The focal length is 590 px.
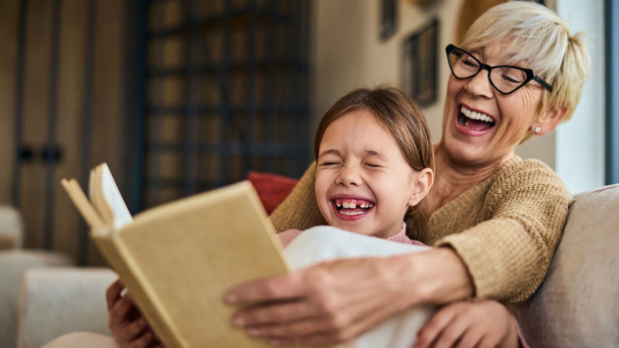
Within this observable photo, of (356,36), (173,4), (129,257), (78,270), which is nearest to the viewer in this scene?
(129,257)

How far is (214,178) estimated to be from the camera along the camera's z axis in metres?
5.02

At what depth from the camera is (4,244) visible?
2963 mm

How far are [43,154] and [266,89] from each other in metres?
1.87

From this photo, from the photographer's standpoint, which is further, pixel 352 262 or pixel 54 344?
pixel 54 344

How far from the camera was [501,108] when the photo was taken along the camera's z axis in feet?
4.32

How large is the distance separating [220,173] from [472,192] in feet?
12.3

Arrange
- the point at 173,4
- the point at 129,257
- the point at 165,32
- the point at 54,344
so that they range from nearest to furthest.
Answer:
the point at 129,257, the point at 54,344, the point at 165,32, the point at 173,4

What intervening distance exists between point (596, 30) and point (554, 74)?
21.2 inches

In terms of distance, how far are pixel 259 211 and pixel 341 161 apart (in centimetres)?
58

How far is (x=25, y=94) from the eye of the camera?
4992 mm

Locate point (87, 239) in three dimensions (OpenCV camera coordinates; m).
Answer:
(-1.84, 0.55, 4.93)

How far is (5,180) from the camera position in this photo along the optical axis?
497 cm

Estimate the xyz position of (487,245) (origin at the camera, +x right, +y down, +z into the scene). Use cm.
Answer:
(25, 10, 82)

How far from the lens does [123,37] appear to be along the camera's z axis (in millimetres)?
5168

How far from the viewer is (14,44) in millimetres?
5035

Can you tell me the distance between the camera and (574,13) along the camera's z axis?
167 cm

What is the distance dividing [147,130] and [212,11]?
1154 mm

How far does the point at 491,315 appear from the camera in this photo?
77 cm

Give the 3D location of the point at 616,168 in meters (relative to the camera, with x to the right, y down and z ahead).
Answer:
(0.85, -0.01, 1.64)

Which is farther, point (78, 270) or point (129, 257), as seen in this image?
point (78, 270)

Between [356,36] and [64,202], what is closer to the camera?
[356,36]

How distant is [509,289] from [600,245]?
141mm
